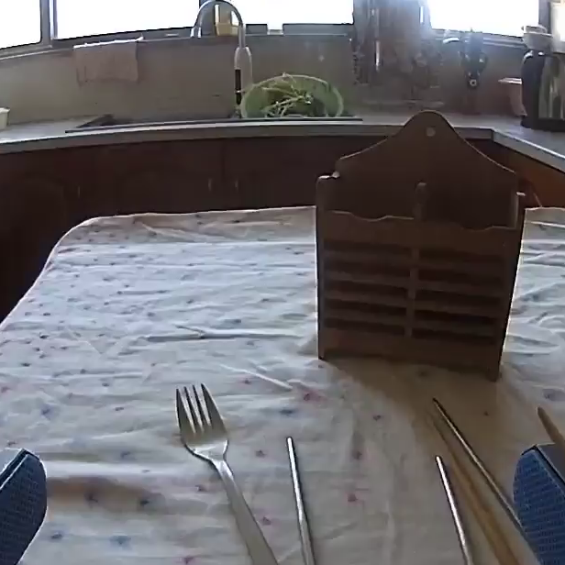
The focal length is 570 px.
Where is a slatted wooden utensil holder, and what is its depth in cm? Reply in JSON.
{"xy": [418, 220], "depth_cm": 37.5}
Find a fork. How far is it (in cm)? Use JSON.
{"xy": [204, 436], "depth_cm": 34.5}
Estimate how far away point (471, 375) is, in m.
0.41
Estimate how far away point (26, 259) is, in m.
1.50
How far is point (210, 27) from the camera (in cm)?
181.1
